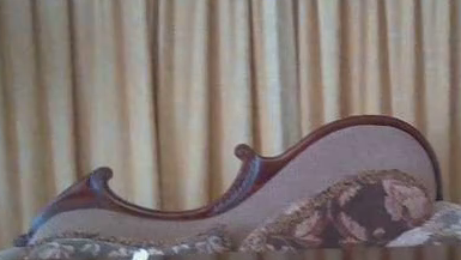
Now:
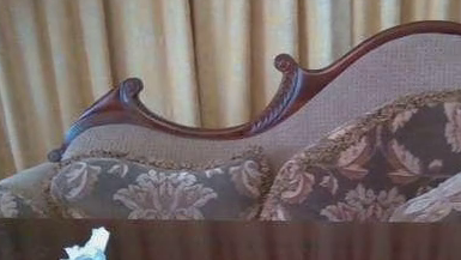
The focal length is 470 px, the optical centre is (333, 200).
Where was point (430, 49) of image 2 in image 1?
[368, 138]
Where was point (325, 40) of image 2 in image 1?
[276, 133]
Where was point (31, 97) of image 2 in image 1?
out of view
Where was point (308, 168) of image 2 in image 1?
[268, 240]
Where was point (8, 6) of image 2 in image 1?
out of view
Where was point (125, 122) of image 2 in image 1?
[94, 207]
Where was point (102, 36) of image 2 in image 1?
[69, 132]
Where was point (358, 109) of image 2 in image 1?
[310, 189]
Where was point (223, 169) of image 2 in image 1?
[189, 245]
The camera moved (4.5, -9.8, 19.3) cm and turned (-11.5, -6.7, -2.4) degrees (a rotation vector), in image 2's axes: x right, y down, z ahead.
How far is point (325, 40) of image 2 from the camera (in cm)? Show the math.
Same point in image 1: (276, 133)
Lens distortion: small
Without the rotation = (276, 133) rotated by (11.5, 6.7, 2.4) degrees = (335, 32)
Disparity in x = 335 - 325 = 10 px
Pixels from centre = 335 - 333 = 2 px
Depth = (focal length · move right - pixels from centre · move ahead) / disparity = (470 · 4.5 - 2 · 19.3) / 10 = (2115 - 38.6) / 10 = 2076.4 / 10 = 207.6 cm
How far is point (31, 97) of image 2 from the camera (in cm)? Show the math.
Same point in image 1: out of view, so can't triangulate
Depth by eye ≈ 222.6 cm
